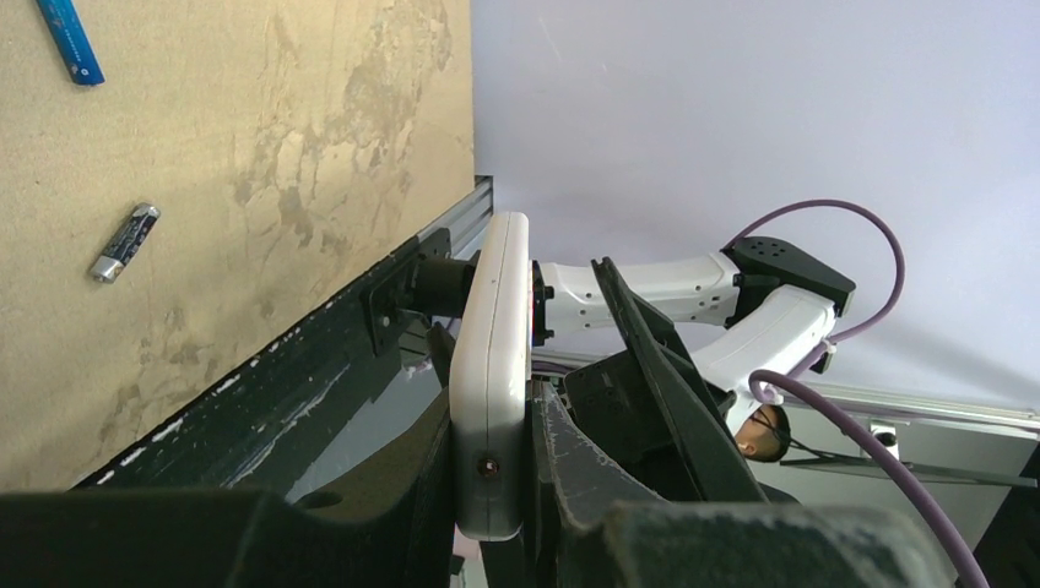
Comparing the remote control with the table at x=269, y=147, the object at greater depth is the table.
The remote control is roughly 1.7 cm across.
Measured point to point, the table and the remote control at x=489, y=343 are 29.6 cm apart.
